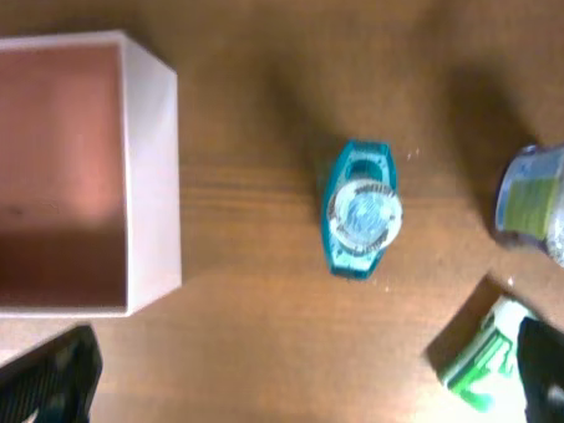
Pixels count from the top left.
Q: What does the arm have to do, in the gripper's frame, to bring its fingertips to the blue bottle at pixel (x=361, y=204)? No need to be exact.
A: right by 1 in, up by 0 in and forward by 3 in
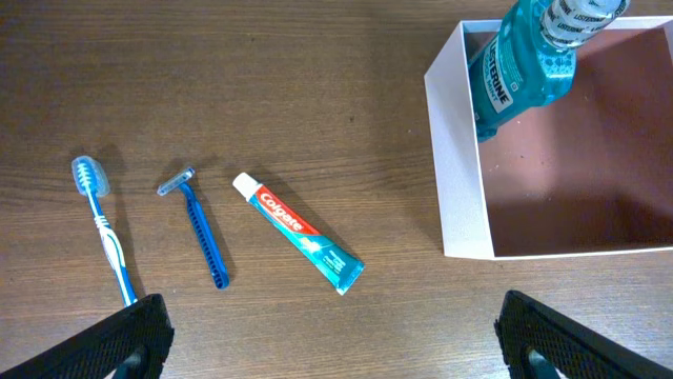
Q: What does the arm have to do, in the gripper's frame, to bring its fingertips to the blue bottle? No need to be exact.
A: right by 5 in, up by 2 in and forward by 7 in
